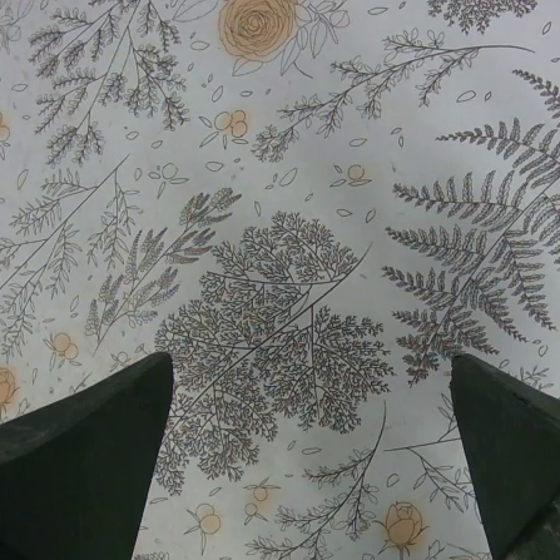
What's the camera's distance to the flowery table cloth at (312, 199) in centimeters? Answer in a sentence. The flowery table cloth is at a depth of 23.2 centimetres.
Does the ray from the fingers go within 3 centimetres of the flowery table cloth? Reply YES or NO. YES.
